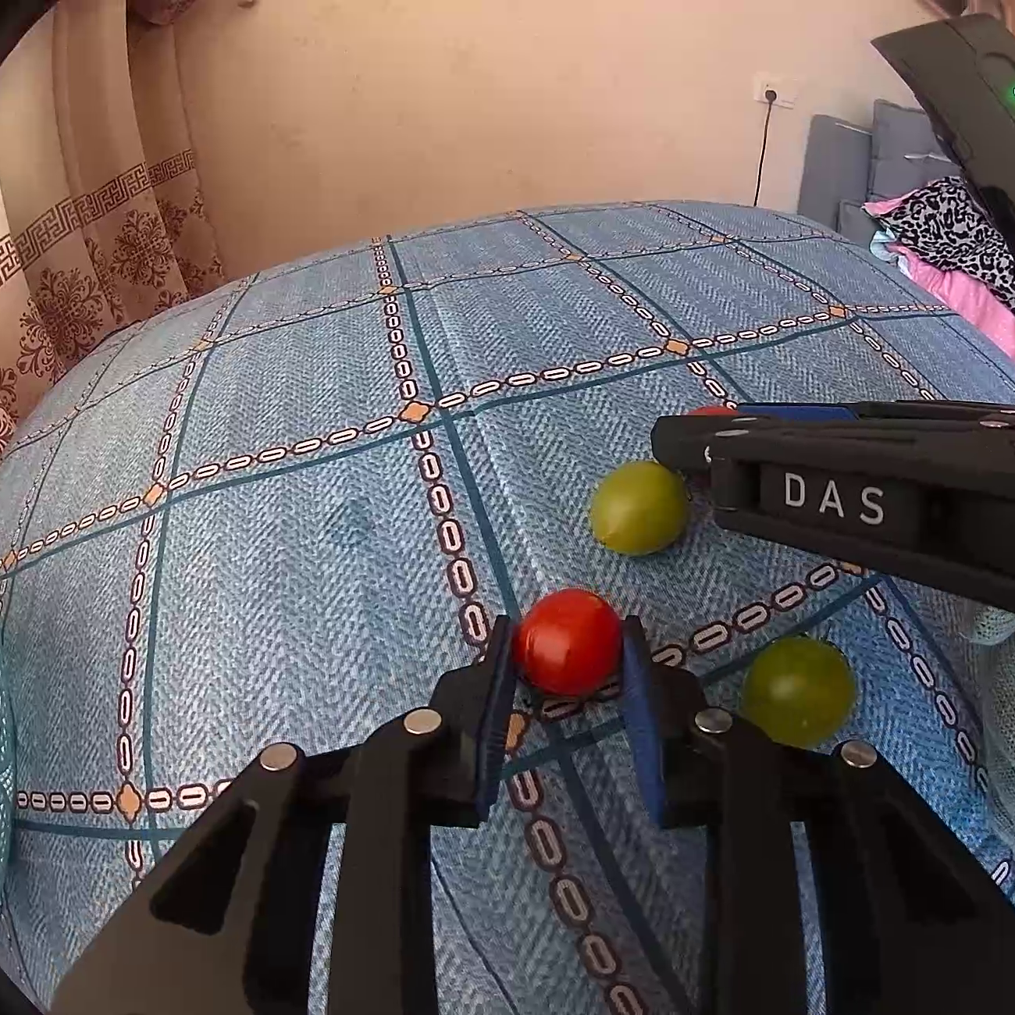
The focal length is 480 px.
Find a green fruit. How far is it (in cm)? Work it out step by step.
Position in the image: (640, 498)
Opposite edges: (590, 507), (687, 507)
Apparent size = 687 - 590 = 97 px
Actual size ≈ 2.8 cm
Depth = focal length · actual size / apparent size = 480 · 2.8 / 97 = 13.9 cm
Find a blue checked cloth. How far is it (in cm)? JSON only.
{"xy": [280, 505], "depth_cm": 15.6}
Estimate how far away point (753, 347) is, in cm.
22.7
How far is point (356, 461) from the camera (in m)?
0.172
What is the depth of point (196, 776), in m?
0.091
